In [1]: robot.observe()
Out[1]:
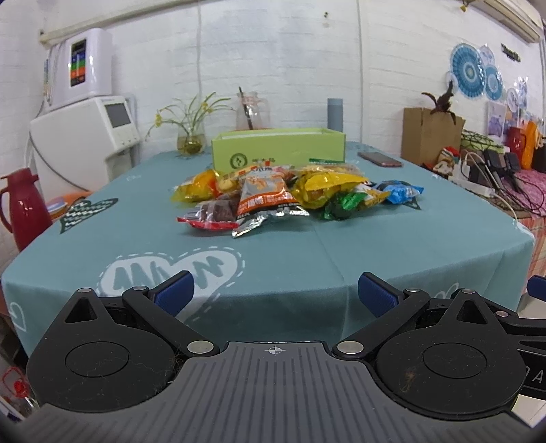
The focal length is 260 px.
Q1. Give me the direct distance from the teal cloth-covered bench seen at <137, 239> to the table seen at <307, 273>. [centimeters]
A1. ~23.0 centimetres

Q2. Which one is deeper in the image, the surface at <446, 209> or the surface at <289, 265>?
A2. the surface at <446, 209>

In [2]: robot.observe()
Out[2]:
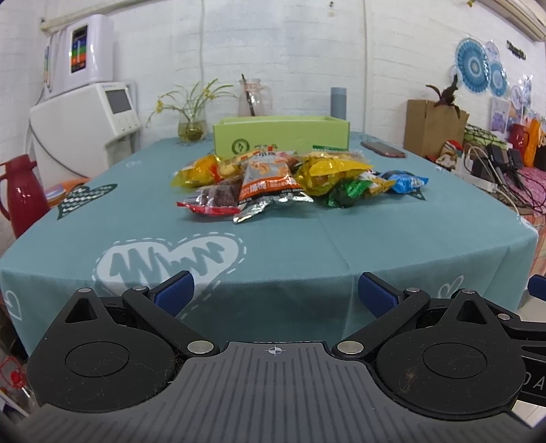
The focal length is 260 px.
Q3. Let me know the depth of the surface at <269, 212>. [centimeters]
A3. ~33.0 centimetres

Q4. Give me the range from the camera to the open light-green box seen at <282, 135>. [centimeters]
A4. ~49.1 centimetres

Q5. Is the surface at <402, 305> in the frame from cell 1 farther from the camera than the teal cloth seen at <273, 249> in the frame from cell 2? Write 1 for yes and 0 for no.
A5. 0

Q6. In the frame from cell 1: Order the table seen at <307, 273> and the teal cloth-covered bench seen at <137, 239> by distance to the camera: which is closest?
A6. the table

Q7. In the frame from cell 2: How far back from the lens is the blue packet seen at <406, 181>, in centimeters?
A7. ~37.3 centimetres

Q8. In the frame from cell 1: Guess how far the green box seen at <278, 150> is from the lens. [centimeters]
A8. ~50.7 centimetres

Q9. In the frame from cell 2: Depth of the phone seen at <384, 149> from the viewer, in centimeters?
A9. ~64.8 centimetres

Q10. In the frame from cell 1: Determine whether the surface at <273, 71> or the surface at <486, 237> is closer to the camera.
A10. the surface at <486, 237>

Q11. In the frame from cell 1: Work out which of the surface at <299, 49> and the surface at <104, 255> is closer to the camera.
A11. the surface at <104, 255>

